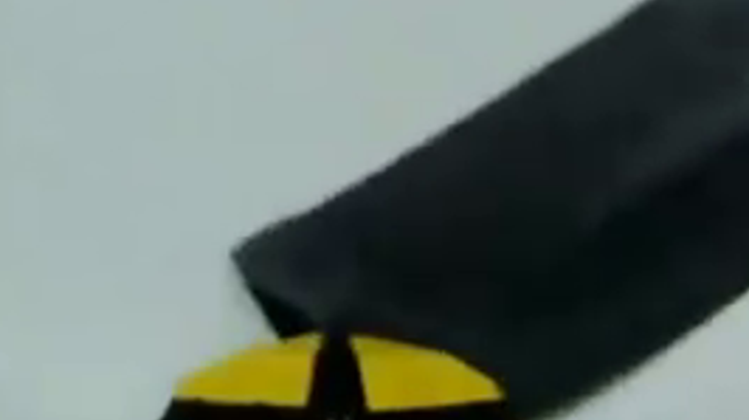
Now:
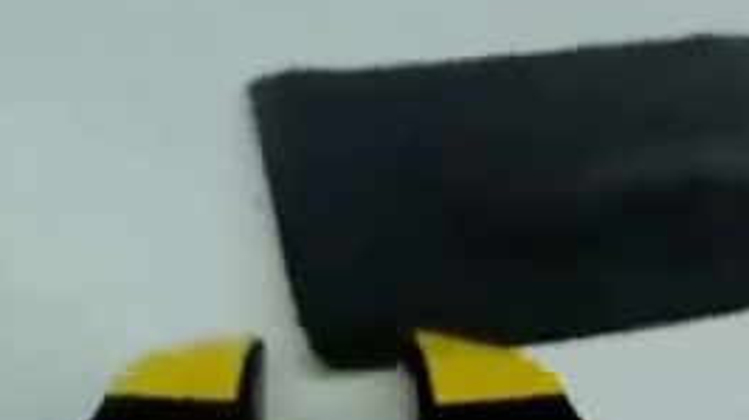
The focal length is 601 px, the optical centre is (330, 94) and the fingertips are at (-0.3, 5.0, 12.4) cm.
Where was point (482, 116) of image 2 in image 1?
[458, 198]
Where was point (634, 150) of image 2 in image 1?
[624, 158]
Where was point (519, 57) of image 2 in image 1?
[467, 121]
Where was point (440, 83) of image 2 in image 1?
[399, 183]
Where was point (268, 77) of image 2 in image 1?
[249, 240]
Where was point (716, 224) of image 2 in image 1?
[734, 185]
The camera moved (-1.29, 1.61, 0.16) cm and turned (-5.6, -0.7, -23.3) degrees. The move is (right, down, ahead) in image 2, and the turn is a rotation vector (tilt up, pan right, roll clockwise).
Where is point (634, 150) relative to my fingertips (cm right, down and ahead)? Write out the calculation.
Match in image 1: (624, 158)
Lens distortion: too large to triangulate
Depth ~ 16.9 cm
Right of the camera ~ 9.5 cm
Down from the camera ~ 1.8 cm
From the fingertips = (right, down, depth) - fingertips = (9.5, 1.8, 16.9) - (-0.3, 5.0, 12.4) = (9.8, -3.2, 4.5) cm
If I closed now, would that point be between the fingertips? no
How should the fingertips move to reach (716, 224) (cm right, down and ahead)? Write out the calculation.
Match in image 1: (734, 185)
Lens distortion: too large to triangulate
Depth ~ 15.0 cm
Right of the camera ~ 11.6 cm
Down from the camera ~ 3.9 cm
From the fingertips = (right, down, depth) - fingertips = (11.6, 3.9, 15.0) - (-0.3, 5.0, 12.4) = (11.9, -1.1, 2.6) cm
If I closed now, would that point be between the fingertips? no
